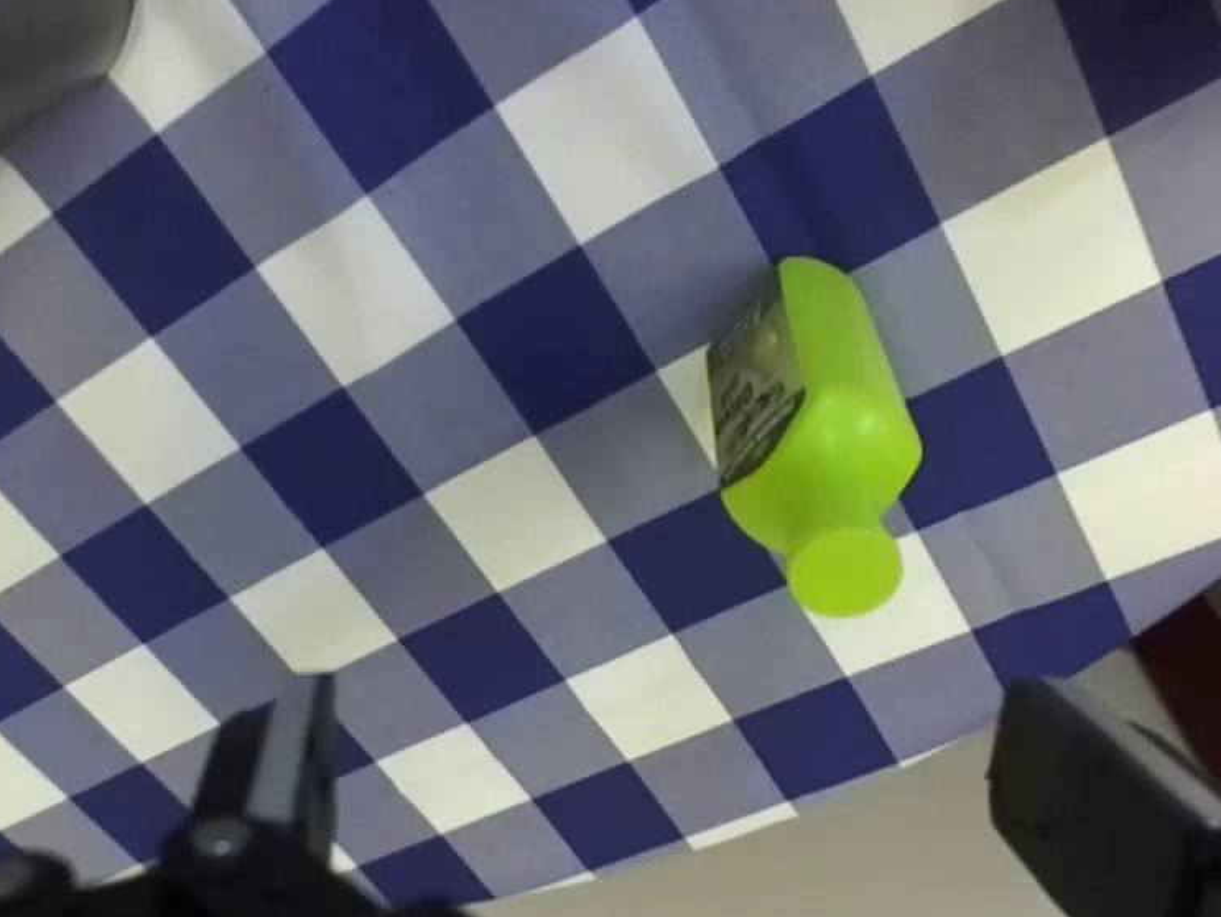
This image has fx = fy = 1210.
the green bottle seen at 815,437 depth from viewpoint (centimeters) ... 26.0
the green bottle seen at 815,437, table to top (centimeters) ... 12.1
